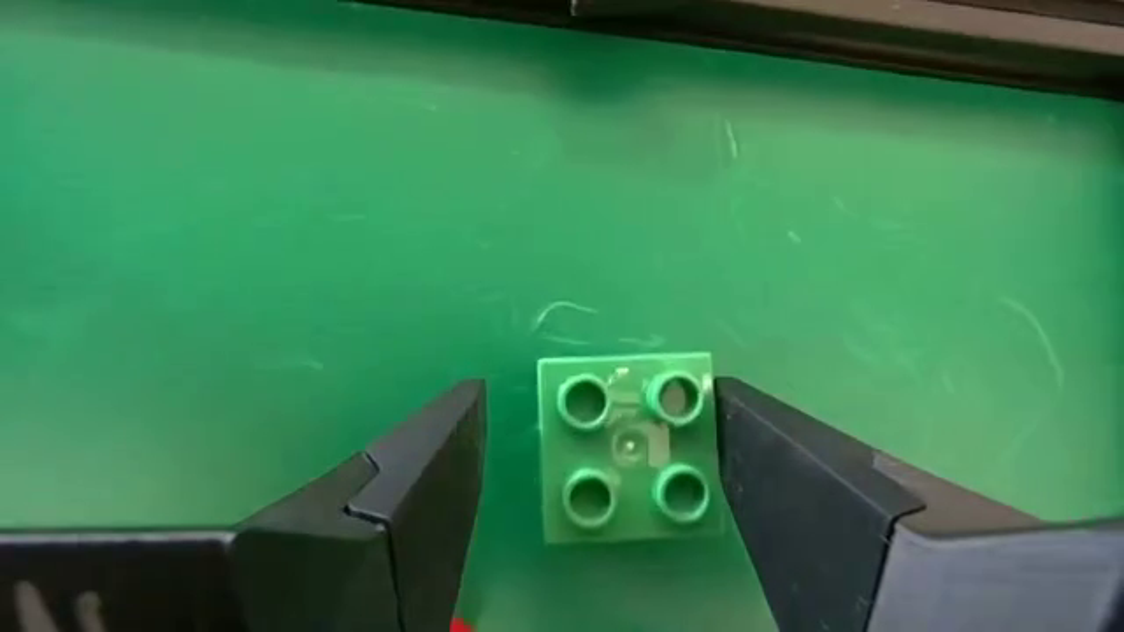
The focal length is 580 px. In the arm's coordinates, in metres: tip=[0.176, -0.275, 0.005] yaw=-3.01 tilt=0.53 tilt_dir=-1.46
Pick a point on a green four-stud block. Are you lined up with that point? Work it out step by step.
Green four-stud block: pixel (627, 446)
Where the gripper would land: (615, 414)
Gap right in the picture: about 0.002 m
Gap up in the picture: about -0.006 m
Picture right, in the arm's axes = (cos(yaw), sin(yaw)) = (cos(-3.01), sin(-3.01)) = (-0.991, -0.131)
Picture up, in the arm's axes = (-sin(yaw), cos(yaw)) = (0.131, -0.991)
Move = gap right * picture right + gap up * picture up = 0.002 * (-0.991, -0.131) + (-0.006) * (0.131, -0.991) = (-0.003, 0.006) m
Goal = tip + move = (0.176, -0.275) + (-0.003, 0.006) = (0.173, -0.269) m
Distance to move = sqrt((-0.003)^2 + 0.006^2) = 0.007 m
Lined up (within 0.02 m)? 0.007 < 0.02, so yes
